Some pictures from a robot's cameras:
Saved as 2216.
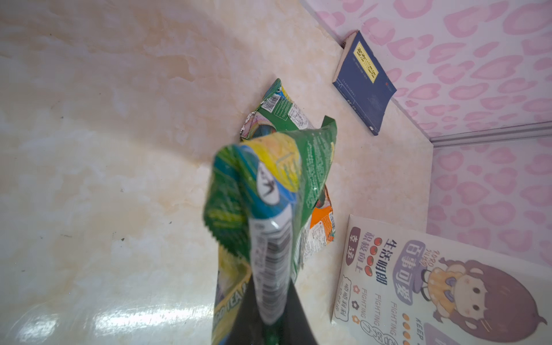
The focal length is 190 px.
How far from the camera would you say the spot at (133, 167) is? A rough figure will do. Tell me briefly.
It's about 21 cm away.
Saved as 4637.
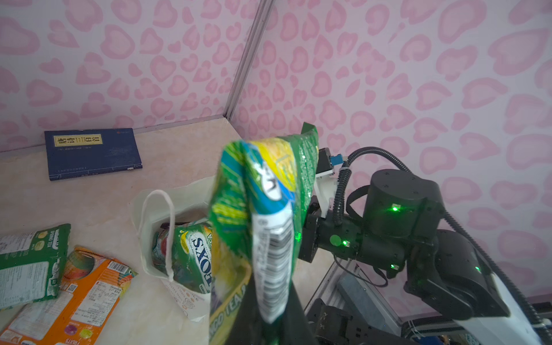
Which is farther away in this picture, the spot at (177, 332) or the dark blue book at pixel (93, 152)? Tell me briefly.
It would be the dark blue book at pixel (93, 152).
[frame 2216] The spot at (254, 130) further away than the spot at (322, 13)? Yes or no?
No
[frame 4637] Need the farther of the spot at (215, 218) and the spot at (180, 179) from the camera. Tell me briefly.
I'd go with the spot at (180, 179).
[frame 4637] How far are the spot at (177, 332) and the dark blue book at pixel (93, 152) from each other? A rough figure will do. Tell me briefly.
Just about 47 cm.
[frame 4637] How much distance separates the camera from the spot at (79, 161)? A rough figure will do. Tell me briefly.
Approximately 49 cm.
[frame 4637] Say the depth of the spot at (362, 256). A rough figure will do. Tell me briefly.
The camera is 26 cm from the spot at (362, 256).
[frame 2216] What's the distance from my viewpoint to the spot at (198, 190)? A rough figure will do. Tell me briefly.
That's 25 cm.
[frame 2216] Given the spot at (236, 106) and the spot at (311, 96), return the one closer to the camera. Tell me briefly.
Should be the spot at (236, 106).
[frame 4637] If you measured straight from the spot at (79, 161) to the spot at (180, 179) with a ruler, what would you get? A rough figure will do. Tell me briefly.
It comes to 24 cm.
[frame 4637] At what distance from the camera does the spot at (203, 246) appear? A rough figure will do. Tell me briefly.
It's about 34 cm away.
